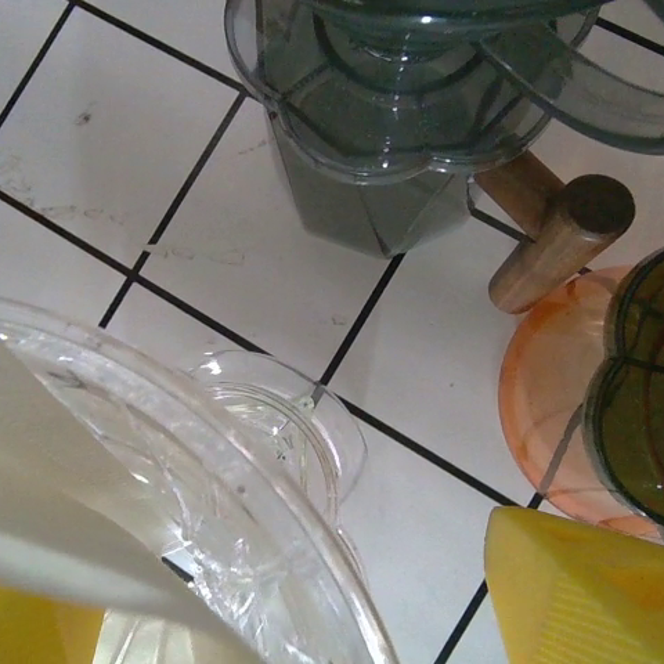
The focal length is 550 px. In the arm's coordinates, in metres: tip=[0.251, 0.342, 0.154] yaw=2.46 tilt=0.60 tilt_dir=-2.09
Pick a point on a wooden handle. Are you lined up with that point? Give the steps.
Wooden handle: pixel (592, 210)
Spot straight below the gripper: (328, 460)
Gap right in the picture ≈ 0.074 m
Gap up in the picture ≈ 0.072 m
Picture right, in the arm's axes = (cos(yaw), sin(yaw)) = (cos(2.46), sin(2.46)) = (-0.777, 0.630)
Picture up, in the arm's axes = (-sin(yaw), cos(yaw)) = (-0.630, -0.777)
Move = gap right · picture right + gap up · picture up = 0.074 · (-0.777, 0.630) + 0.072 · (-0.630, -0.777) = (-0.103, -0.009) m
Goal = tip + move = (0.251, 0.342) + (-0.103, -0.009) = (0.148, 0.333) m
Length of the move = √((-0.103)² + (-0.009)²) = 0.103 m
Lined up (within 0.02 m)? 0.103 ≥ 0.02, so no
